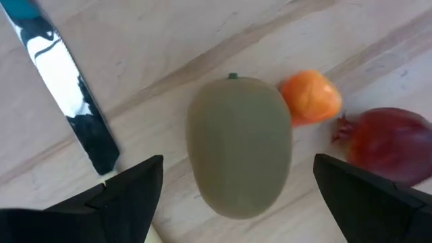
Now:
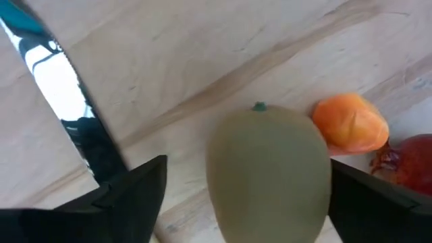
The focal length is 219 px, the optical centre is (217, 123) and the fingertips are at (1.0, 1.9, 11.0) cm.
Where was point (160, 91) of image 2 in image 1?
[144, 67]
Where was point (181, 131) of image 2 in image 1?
[164, 103]
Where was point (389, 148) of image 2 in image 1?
[345, 119]
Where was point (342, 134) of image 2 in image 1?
[303, 104]
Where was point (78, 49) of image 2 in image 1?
[68, 25]
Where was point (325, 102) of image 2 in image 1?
[289, 78]
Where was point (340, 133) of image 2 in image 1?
[301, 103]
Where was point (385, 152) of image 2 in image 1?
[341, 123]
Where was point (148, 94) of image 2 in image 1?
[133, 69]
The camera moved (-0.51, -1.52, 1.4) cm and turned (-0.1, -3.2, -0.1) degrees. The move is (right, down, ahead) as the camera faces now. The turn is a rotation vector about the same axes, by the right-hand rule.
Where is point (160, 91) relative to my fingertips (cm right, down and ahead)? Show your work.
Same point in image 1: (144, 67)
Lens distortion: small
Corrected for the turn = (144, 67) rotated by (0.1, 3.2, 0.1) degrees = (157, 67)
Disparity in y = 67 - 91 = -24 px
Pixels from centre = 67 - 123 = -56 px
Depth = (focal length * move down - pixels from centre * move ahead) / disparity = (219 * (-1.52) - (-56) * 1.4) / (-24) = (-332.88 - (-78.4)) / (-24) = -254.48 / (-24) = 10.6 cm
Right of the camera = (x - centre x) * depth / focal length = (160 - 217) * 10.6 / 219 = -2.8 cm
Down from the camera = (y - centre y) * depth / focal length = (91 - 123) * 10.6 / 219 = -1.5 cm
Offset = (right, down, depth) - fingertips = (-2.8, -1.5, 10.6) - (1.0, 1.9, 11.0) = (-3.8, -3.4, -0.4) cm
Would the fingertips close on that exact spot? no
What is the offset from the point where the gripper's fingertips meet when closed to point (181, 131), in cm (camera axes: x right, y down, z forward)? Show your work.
Same point in image 1: (164, 103)
Lens distortion: small
Corrected for the turn = (164, 103) rotated by (0.1, 3.2, 0.1) degrees = (177, 103)
Disparity in y = 103 - 131 = -28 px
Pixels from centre = 103 - 123 = -20 px
Depth = (focal length * move down - pixels from centre * move ahead) / disparity = (219 * (-1.52) - (-20) * 1.4) / (-28) = (-332.88 - (-28)) / (-28) = -304.88 / (-28) = 10.9 cm
Right of the camera = (x - centre x) * depth / focal length = (181 - 217) * 10.9 / 219 = -1.8 cm
Down from the camera = (y - centre y) * depth / focal length = (131 - 123) * 10.9 / 219 = 0.4 cm
Offset = (right, down, depth) - fingertips = (-1.8, 0.4, 10.9) - (1.0, 1.9, 11.0) = (-2.8, -1.5, -0.1) cm
Would the fingertips close on that exact spot? maybe
